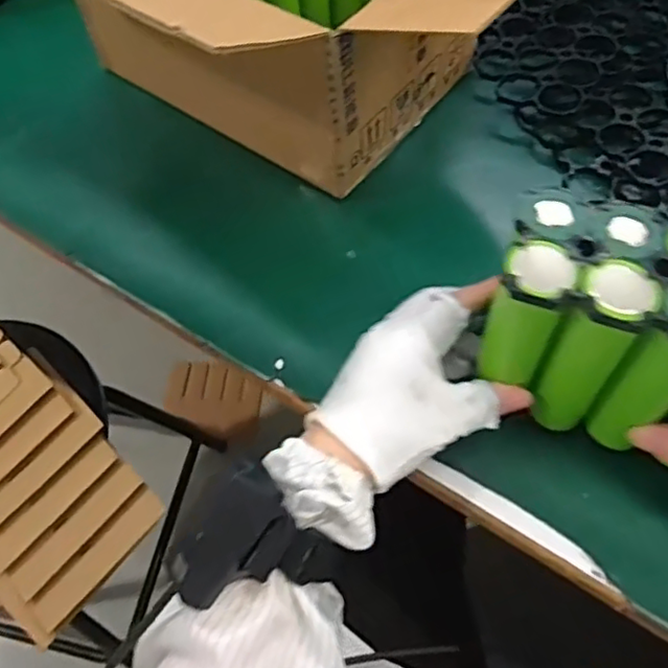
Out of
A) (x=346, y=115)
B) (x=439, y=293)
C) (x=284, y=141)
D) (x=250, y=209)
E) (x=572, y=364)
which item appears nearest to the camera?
(x=572, y=364)

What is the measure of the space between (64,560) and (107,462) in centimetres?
9.3

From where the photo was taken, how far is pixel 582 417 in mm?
392

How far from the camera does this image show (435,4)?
343 mm

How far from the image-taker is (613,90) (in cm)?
51.4

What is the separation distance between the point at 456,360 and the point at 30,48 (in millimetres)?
562

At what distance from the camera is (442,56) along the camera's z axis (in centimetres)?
49.7

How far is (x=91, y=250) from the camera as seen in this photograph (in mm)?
495

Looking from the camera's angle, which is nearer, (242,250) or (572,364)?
(572,364)

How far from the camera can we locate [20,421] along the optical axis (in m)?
0.698

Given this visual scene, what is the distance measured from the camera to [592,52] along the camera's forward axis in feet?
1.708

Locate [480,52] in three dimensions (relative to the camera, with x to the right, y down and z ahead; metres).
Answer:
(0.134, -0.258, 0.563)

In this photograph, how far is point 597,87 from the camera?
1.674 feet

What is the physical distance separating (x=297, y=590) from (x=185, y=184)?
1.184 feet

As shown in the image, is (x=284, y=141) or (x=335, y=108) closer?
(x=335, y=108)

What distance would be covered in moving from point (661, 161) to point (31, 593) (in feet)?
2.154

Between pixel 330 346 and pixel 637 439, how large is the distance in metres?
0.189

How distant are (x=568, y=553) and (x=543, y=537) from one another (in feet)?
0.047

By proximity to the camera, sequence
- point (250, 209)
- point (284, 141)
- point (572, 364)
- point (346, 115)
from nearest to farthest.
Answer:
point (572, 364) → point (346, 115) → point (284, 141) → point (250, 209)

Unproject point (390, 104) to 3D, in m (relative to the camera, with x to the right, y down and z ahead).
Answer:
(0.044, -0.177, 0.475)

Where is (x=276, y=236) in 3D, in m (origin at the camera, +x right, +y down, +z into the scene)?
(-0.048, -0.083, 0.532)

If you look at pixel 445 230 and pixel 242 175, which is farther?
pixel 242 175

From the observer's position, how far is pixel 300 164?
505 millimetres
